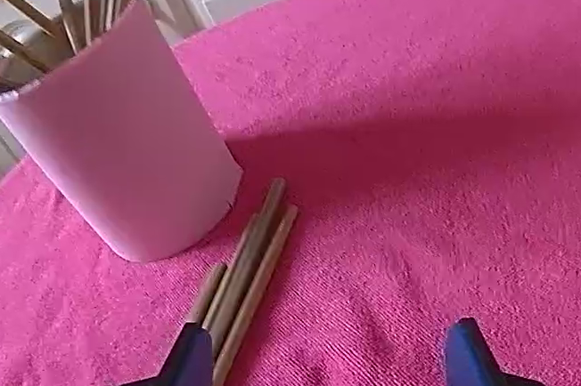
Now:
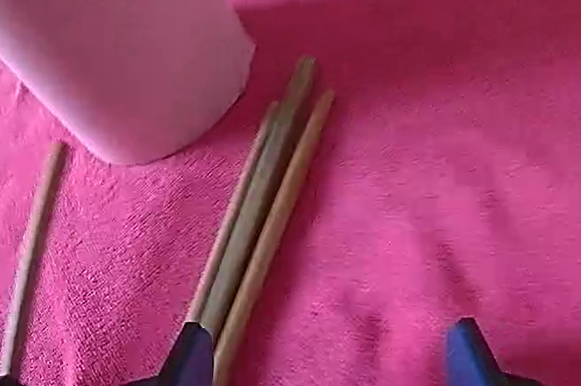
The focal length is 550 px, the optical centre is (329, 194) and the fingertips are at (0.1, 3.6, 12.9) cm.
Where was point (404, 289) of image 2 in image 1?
[340, 347]
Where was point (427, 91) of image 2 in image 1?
[373, 199]
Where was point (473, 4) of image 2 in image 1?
[418, 128]
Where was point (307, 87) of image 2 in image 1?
[279, 201]
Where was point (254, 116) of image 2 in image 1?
[239, 225]
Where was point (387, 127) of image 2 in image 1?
[338, 229]
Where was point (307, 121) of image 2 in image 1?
[278, 227]
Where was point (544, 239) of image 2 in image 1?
[443, 311]
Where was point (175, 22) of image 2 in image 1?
[179, 151]
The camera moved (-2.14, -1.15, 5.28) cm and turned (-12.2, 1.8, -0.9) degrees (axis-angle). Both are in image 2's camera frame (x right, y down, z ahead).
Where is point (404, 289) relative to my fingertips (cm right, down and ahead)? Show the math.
Match in image 1: (340, 347)
Lens distortion: small
Corrected for the turn = (340, 347) rotated by (12.2, -1.8, 0.9) degrees = (321, 226)
Parallax in x = 321 − 404 = -83 px
Pixels from centre = 321 − 329 = -8 px
Depth = (focal length × move right − pixels from centre × move ahead) / parallax = (550 × (-2.14) − (-8) × 5.28) / (-83) = (-1177 − (-42.24)) / (-83) = -1134.76 / (-83) = 13.7 cm
Right of the camera = (x − centre x) × depth / focal length = (404 − 329) × 13.7 / 550 = 1.9 cm
Down from the camera = (y − centre y) × depth / focal length = (289 − 194) × 13.7 / 550 = 2.4 cm
Offset = (right, down, depth) − fingertips = (1.9, 2.4, 13.7) − (0.1, 3.6, 12.9) = (1.8, -1.2, 0.8) cm
Between the fingers? maybe
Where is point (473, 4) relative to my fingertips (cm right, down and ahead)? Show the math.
Match in image 1: (418, 128)
Lens distortion: too large to triangulate
Depth ≈ 18.8 cm
Right of the camera ≈ 5.3 cm
Down from the camera ≈ -6.9 cm
Offset = (right, down, depth) − fingertips = (5.3, -6.9, 18.8) − (0.1, 3.6, 12.9) = (5.2, -10.5, 5.9) cm
Between the fingers? no
